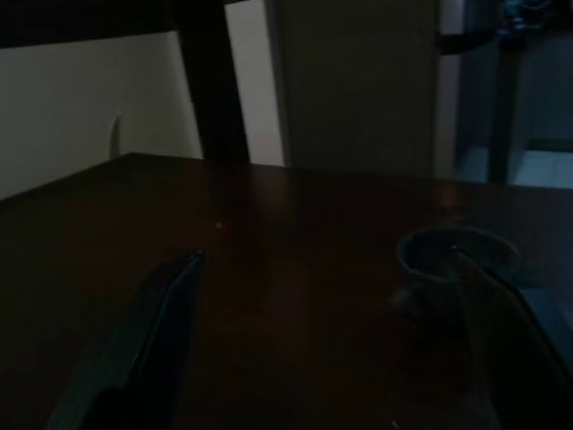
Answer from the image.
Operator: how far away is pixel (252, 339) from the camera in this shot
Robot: Approximately 35.5 centimetres
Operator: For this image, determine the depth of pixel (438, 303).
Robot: Approximately 31.0 centimetres
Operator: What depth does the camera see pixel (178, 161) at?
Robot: Approximately 91.0 centimetres
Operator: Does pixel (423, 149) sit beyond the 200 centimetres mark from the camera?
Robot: No
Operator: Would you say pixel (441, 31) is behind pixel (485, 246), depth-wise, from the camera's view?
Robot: Yes
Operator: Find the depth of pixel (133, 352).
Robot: Approximately 6.9 centimetres
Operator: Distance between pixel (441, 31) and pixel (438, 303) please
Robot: Approximately 76.8 centimetres
